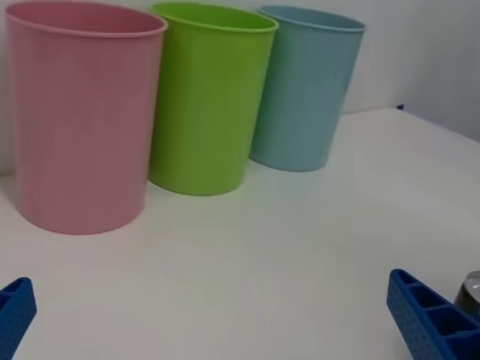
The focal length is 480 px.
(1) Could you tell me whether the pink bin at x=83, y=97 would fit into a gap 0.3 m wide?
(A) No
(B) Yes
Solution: B
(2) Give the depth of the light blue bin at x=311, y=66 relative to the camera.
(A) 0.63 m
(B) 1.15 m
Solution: A
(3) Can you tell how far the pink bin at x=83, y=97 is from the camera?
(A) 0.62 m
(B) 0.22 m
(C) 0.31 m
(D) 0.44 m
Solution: D
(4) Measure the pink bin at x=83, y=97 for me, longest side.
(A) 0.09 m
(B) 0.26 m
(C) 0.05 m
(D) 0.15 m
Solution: B
